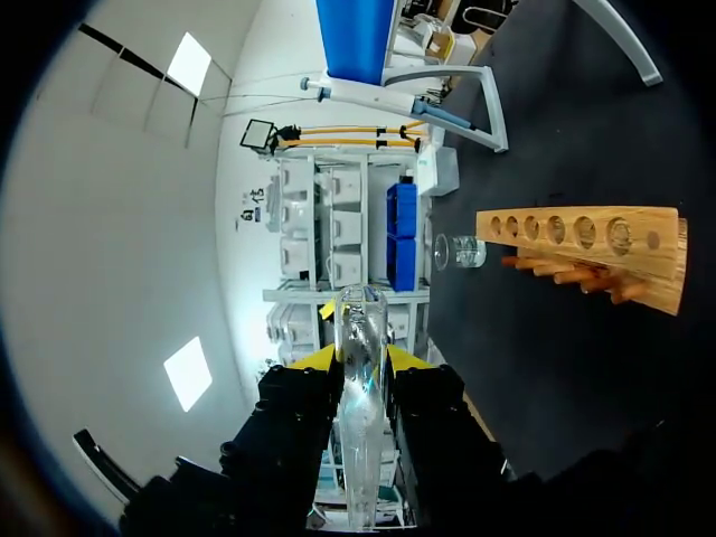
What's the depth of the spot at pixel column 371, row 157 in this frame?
2.13 meters
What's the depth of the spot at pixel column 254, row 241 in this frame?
2.35 meters
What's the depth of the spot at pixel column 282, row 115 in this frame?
2.14 meters
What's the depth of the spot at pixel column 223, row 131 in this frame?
2.14 meters
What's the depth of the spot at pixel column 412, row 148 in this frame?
1.71 meters
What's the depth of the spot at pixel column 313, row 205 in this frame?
1.78 meters
